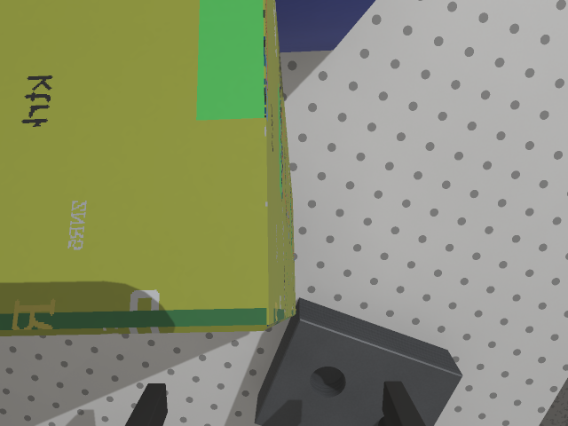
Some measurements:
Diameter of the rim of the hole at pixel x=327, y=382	16 millimetres
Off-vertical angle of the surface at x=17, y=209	61°
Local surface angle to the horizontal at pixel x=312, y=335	0°
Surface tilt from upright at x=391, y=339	0°
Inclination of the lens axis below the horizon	74°
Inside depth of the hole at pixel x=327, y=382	9 millimetres
